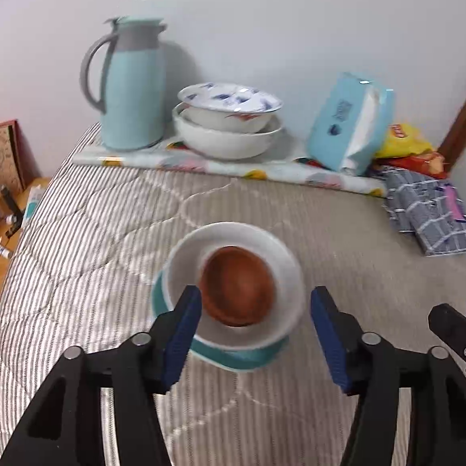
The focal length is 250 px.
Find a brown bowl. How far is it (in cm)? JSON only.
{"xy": [238, 285], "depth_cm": 22.1}
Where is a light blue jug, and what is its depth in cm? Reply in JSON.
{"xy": [132, 83], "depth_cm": 30.6}
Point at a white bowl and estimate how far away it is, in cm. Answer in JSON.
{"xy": [288, 271], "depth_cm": 23.1}
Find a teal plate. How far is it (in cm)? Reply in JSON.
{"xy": [236, 357], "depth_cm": 19.8}
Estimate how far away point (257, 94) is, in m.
0.443
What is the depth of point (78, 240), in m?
0.266
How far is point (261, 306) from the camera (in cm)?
21.6
